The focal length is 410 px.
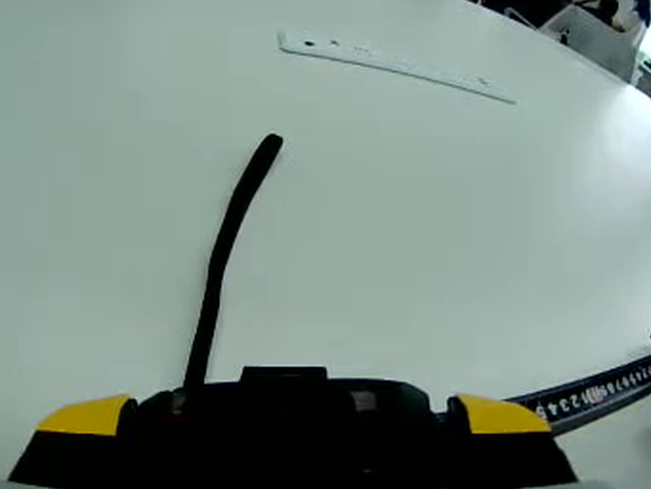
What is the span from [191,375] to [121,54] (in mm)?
292

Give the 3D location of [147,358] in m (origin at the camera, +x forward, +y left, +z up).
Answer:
(0.155, 0.075, -0.049)

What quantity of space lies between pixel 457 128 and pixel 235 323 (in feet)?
0.923

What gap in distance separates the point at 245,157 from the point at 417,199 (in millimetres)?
118

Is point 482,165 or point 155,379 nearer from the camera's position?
point 155,379

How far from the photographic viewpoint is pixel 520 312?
0.229 m

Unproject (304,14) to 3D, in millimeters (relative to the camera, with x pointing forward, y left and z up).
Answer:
(456, 25, 294)

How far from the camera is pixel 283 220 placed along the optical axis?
224 millimetres

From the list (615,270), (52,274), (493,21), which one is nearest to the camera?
(52,274)

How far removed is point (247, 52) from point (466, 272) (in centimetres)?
27.6

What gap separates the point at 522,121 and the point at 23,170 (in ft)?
1.611

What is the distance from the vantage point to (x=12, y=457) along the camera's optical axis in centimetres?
10.7

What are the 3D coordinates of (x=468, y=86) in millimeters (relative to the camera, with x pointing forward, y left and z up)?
(436, -174, 186)

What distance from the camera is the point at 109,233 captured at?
186mm

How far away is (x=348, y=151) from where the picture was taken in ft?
0.926

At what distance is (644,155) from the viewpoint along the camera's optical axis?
566 mm

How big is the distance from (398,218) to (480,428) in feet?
0.587

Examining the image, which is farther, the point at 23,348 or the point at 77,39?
the point at 77,39

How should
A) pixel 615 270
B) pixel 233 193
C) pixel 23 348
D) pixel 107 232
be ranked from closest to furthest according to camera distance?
pixel 23 348, pixel 107 232, pixel 233 193, pixel 615 270

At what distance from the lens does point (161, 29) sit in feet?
1.117

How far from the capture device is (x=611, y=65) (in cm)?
116.3

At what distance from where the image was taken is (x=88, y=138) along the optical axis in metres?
0.223

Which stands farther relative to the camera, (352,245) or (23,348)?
(352,245)
